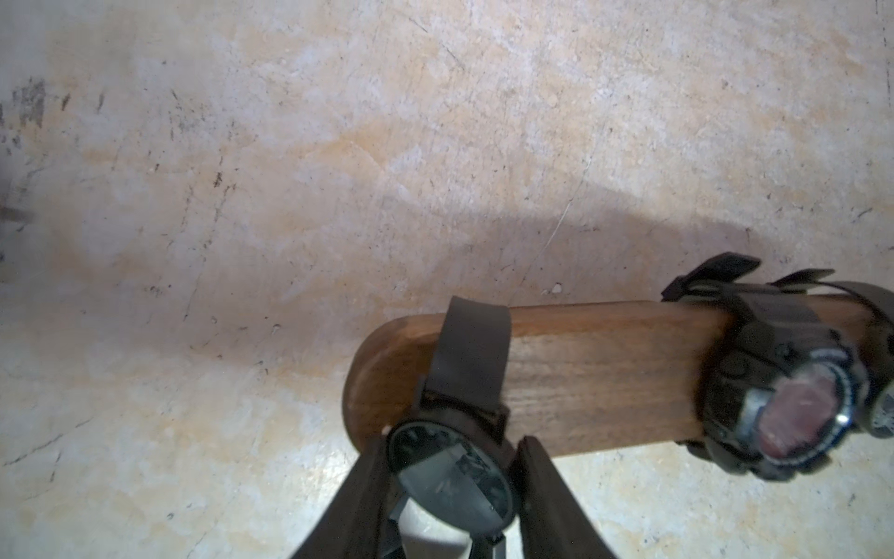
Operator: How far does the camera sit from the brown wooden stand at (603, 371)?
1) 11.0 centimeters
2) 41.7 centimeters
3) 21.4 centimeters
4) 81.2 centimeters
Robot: 1
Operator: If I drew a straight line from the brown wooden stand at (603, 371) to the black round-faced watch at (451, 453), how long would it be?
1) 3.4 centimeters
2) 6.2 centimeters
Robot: 2
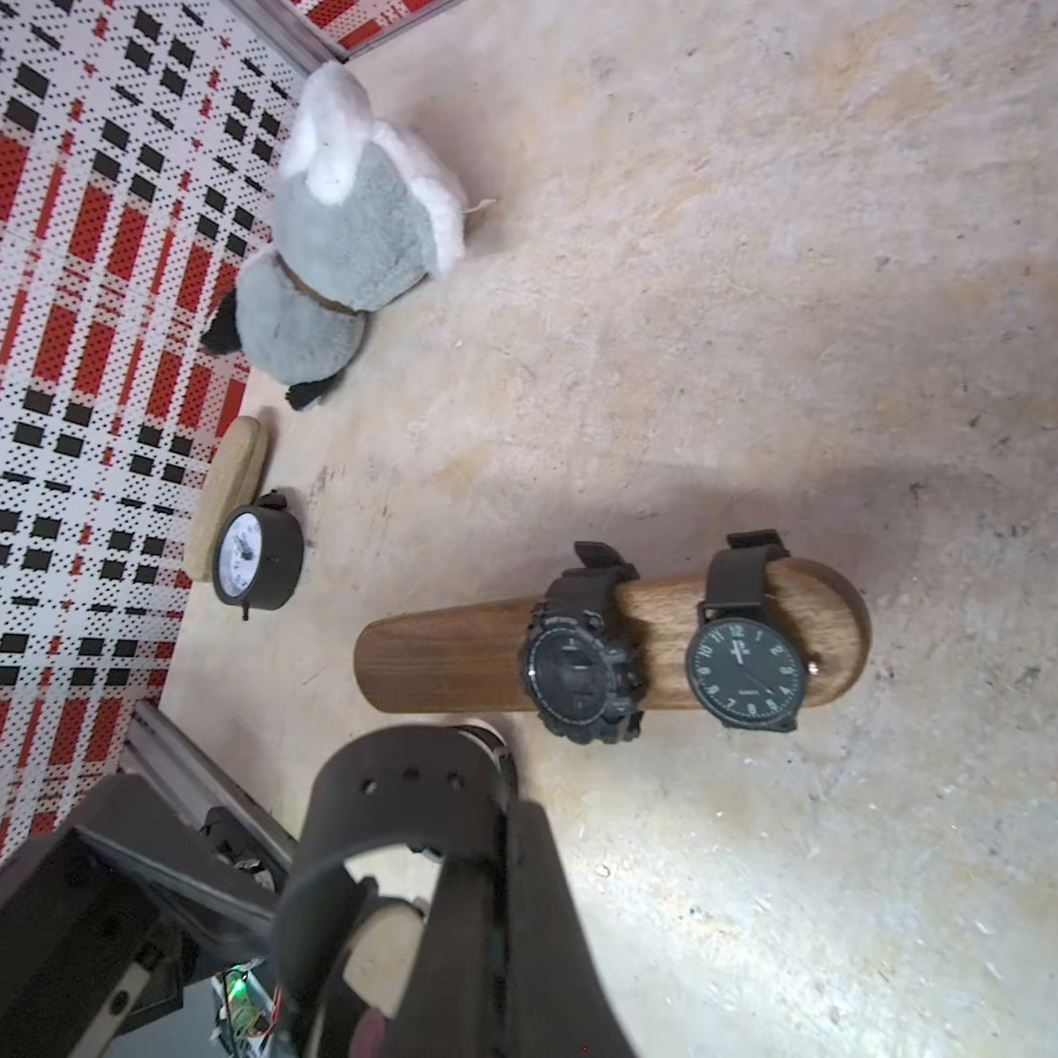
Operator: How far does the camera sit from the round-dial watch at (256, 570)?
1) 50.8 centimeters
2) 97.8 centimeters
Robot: 1
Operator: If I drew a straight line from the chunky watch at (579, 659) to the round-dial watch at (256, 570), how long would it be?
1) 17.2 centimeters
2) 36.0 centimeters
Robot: 2
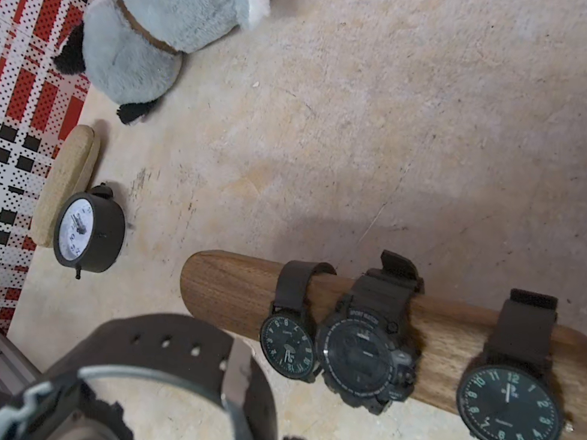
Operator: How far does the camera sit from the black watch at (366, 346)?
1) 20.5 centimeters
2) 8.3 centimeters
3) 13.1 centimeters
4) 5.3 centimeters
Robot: 1
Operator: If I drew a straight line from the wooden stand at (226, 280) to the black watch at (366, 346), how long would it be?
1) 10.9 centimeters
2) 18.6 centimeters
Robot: 1
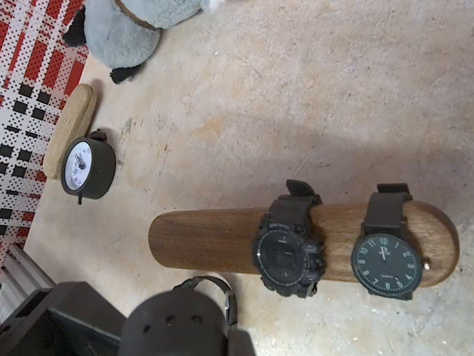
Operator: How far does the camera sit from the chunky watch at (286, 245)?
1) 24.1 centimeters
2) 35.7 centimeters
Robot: 1
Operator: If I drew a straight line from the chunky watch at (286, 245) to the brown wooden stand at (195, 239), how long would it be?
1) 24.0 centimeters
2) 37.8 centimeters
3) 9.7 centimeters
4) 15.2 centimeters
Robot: 3
